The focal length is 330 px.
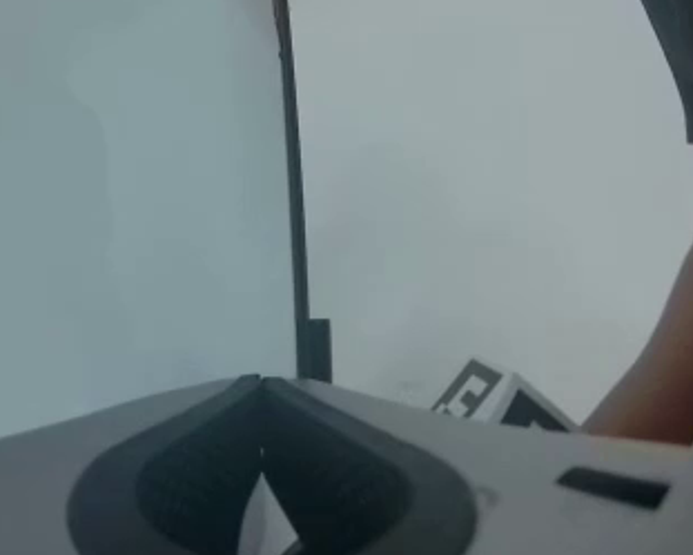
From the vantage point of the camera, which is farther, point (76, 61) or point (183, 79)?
point (183, 79)

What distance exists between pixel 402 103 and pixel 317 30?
0.415m

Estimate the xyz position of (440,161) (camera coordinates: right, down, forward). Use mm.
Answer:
(231, -267, 782)

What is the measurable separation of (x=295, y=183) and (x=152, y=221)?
0.154 m

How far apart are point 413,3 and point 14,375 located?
45.91 inches

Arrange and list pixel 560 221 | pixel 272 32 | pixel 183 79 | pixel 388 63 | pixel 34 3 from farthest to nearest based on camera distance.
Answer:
pixel 388 63, pixel 560 221, pixel 272 32, pixel 183 79, pixel 34 3

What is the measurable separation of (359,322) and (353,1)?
38.56 inches

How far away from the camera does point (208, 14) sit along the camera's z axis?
0.552 feet

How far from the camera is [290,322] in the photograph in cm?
25.3

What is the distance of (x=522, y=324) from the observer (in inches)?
28.28

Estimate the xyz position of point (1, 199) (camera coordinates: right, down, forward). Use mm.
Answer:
(-104, -19, 66)

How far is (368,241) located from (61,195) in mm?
748

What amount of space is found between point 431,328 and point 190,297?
2.218ft

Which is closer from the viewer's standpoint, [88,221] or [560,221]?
[88,221]

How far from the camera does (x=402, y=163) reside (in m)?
0.807

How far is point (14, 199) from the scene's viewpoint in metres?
0.071

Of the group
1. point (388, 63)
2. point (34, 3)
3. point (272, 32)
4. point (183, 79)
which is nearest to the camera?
point (34, 3)

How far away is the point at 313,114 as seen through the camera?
0.880 metres

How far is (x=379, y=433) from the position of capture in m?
0.076

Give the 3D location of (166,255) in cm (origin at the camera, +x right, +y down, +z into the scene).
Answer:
(-8.2, -0.8, 13.9)

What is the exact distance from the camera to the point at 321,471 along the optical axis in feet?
0.277

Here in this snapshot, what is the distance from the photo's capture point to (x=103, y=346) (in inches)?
4.17
